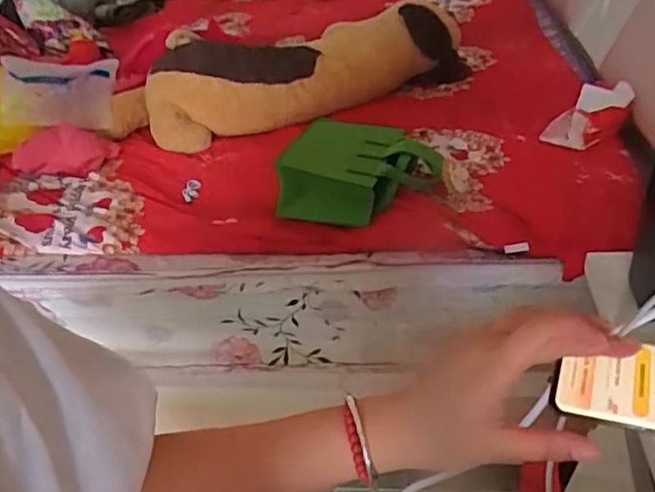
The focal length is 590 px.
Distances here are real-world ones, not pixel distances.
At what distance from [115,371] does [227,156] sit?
3.301ft

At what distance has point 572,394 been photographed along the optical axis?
36.8cm

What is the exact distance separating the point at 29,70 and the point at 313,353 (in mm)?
1044

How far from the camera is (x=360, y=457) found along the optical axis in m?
0.361

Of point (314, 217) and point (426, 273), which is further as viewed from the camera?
point (314, 217)

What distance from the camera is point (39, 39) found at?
1.835m

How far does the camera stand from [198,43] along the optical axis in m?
1.398

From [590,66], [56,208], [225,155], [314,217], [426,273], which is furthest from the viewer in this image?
[590,66]

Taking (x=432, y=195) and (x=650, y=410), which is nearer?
(x=650, y=410)

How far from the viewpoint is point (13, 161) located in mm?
1396

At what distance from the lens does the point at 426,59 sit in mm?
1541

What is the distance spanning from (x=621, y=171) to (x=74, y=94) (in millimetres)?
1209

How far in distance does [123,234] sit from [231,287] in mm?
240

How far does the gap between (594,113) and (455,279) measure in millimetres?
486

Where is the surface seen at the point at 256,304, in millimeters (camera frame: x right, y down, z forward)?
(-119, 98, 1006)

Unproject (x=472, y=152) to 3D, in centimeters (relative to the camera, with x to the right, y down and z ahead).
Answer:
(29.2, -18.8, 117.7)

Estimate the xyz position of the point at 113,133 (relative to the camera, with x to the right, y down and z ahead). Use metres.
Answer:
(-0.513, -0.269, 1.453)

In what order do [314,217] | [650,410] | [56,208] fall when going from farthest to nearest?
[56,208], [314,217], [650,410]

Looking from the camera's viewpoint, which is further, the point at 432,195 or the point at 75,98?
the point at 75,98

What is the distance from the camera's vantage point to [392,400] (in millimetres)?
370

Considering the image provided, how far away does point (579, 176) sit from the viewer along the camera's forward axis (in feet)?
3.389

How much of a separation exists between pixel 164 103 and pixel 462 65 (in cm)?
82.5

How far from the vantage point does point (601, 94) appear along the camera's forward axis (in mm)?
1106
